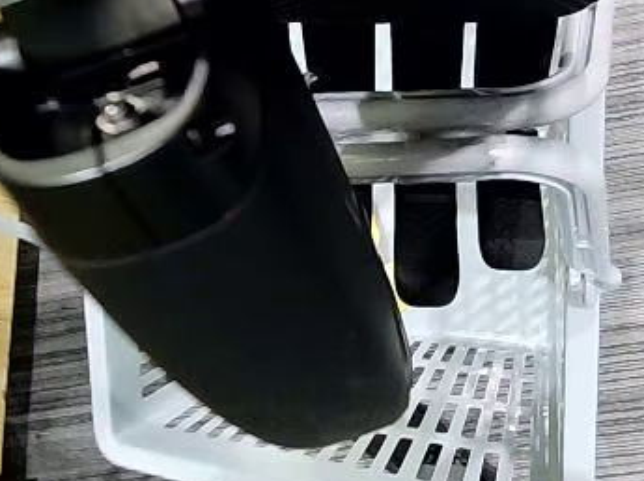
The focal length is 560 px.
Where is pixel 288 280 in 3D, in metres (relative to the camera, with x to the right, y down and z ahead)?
(-0.004, 0.005, 0.072)

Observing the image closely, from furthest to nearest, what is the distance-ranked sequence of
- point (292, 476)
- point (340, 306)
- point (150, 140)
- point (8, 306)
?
point (8, 306) > point (292, 476) > point (340, 306) > point (150, 140)

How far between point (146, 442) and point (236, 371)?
0.907ft

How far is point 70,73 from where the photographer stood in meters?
0.059

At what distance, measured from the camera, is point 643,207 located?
1.955 ft

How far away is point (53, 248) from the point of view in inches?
2.61

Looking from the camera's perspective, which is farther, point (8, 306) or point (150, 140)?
point (8, 306)

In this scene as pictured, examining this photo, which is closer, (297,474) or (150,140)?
(150,140)

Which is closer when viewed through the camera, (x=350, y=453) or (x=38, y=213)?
(x=38, y=213)

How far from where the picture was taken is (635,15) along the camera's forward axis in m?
0.656

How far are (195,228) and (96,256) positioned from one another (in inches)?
0.43

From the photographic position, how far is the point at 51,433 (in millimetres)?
702

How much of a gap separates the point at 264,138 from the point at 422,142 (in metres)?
0.048

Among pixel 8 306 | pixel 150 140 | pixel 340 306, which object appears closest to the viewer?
pixel 150 140

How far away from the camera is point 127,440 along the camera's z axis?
327 mm

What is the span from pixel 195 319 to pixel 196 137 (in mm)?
25

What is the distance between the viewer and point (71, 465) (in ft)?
2.258

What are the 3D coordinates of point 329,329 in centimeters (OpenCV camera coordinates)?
(0.1, 1.2, 8.1)

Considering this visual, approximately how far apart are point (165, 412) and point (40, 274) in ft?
1.598

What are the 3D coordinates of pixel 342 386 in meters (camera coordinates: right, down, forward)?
(0.003, 0.023, 0.090)

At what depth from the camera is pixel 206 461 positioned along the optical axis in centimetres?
32.0

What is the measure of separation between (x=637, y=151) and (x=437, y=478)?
0.477m

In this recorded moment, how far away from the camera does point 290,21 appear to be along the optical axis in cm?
7.5
